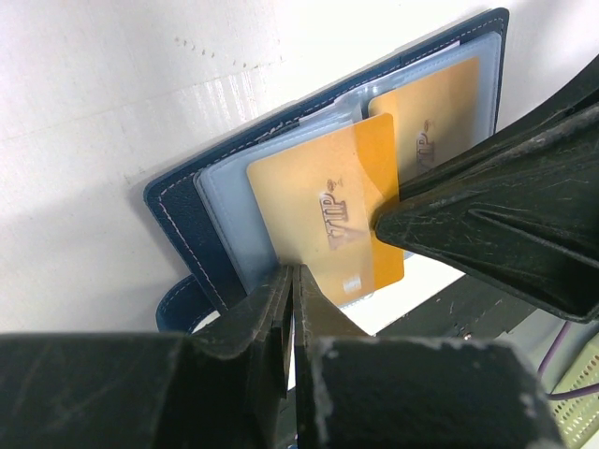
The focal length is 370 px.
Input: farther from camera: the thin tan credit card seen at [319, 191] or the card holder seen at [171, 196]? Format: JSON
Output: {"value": "thin tan credit card"}
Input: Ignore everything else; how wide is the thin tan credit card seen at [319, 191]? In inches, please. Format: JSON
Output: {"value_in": 2.1}
